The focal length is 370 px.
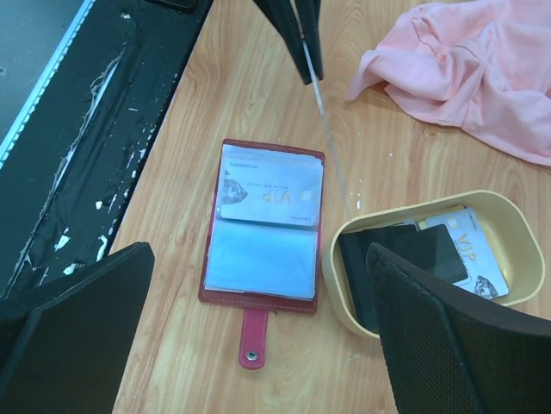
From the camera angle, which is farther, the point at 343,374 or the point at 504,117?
the point at 504,117

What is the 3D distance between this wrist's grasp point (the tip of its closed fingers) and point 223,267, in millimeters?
179

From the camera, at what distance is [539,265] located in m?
0.326

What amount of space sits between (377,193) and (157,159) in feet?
0.723

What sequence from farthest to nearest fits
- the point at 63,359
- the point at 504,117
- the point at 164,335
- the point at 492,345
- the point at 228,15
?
1. the point at 228,15
2. the point at 504,117
3. the point at 164,335
4. the point at 63,359
5. the point at 492,345

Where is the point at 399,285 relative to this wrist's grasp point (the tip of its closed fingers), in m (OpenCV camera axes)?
(0.046, 0.005, -0.037)

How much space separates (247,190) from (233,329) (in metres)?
0.121

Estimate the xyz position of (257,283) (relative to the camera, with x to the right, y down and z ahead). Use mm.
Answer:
(-15, 66, 321)

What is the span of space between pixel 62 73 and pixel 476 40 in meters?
0.437

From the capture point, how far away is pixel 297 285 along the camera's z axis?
325mm

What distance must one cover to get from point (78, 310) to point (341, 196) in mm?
301

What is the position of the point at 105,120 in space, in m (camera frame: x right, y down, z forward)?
(-0.170, -0.086, 0.365)

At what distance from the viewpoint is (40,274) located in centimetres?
31.2

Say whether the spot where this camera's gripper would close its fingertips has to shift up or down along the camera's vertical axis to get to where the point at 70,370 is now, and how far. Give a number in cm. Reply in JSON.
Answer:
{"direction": "down", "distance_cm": 2.2}

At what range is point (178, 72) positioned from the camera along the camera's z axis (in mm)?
397

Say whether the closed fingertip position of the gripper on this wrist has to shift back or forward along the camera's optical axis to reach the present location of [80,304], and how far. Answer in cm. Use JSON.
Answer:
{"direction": "back", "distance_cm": 5.3}

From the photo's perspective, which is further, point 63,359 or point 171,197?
point 171,197

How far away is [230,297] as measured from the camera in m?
0.318

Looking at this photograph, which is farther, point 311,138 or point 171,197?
point 311,138

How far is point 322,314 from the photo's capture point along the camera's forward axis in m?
0.330

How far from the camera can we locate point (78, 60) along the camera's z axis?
0.380 m

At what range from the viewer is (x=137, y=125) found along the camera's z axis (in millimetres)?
368

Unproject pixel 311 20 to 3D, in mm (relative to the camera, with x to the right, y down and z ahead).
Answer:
(16, -83, 163)

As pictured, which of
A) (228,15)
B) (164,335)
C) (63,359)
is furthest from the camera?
(228,15)

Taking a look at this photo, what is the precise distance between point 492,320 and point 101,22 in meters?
0.460

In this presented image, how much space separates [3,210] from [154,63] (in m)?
0.205

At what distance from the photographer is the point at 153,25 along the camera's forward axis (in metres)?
0.408
